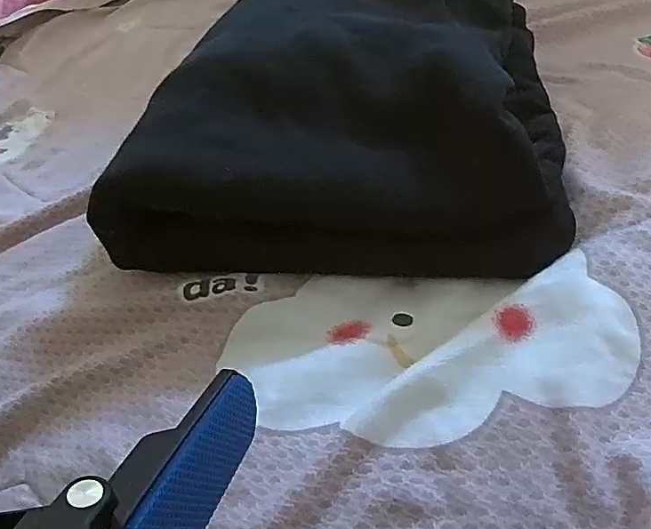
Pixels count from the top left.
The surface at (165,22) — depth in centimetres? Leave out the unit.
Answer:
53.8
What's the distance from my viewpoint to the surface at (483,341) in centimetres? Leave out the unit.
Answer:
16.6
What is the depth value of the surface at (43,31) in centimetres? Leave out the unit.
Answer:
60.8
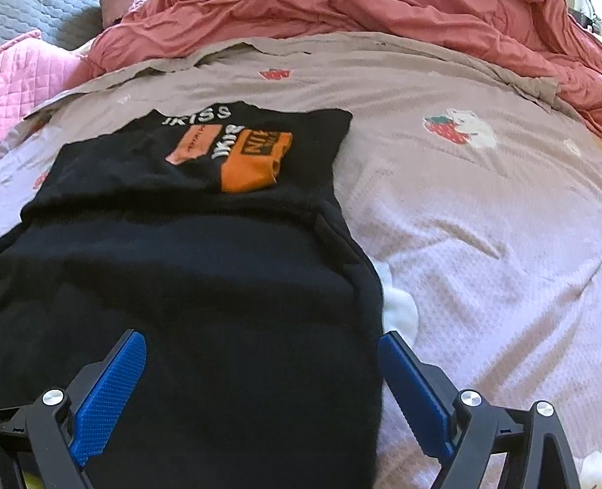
The surface at (224,135) — depth in centimetres? Leave out the unit.
Answer:
30.2
What's the distance from my viewpoint to the surface at (263,143) in centimetres? Leave out the unit.
Answer:
28.5
What is the depth value of the surface at (450,268) in centimetres? Leave out the unit.
Answer:
18.7
